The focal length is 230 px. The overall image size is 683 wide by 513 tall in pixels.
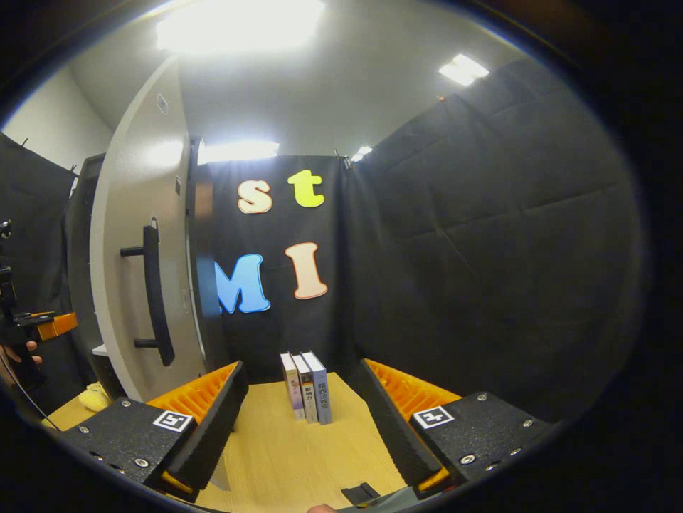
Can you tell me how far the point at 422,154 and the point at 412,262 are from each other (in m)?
0.50

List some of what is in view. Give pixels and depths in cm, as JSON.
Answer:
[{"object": "handle", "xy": [152, 292], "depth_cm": 13.4}]

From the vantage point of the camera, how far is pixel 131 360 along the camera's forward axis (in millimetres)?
104

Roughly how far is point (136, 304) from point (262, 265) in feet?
2.87

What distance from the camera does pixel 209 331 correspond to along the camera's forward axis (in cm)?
43.1

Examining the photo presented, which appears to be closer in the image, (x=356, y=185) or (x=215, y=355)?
(x=215, y=355)

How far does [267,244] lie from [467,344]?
95.8 centimetres

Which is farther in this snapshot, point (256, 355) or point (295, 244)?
point (295, 244)

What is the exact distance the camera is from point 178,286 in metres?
0.31

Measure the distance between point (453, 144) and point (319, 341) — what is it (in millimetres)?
1107

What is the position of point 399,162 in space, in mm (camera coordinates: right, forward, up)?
(276, 920, 473)

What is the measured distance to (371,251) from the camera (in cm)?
105.5

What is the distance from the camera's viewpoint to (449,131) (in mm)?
683

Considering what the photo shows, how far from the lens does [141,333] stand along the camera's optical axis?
0.452 ft

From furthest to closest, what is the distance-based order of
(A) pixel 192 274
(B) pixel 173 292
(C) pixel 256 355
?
(C) pixel 256 355 → (A) pixel 192 274 → (B) pixel 173 292

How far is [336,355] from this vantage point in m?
1.01

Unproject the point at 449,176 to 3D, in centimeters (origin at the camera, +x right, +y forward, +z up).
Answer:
(40.0, 70.4, 31.8)

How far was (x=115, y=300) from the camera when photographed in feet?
0.34
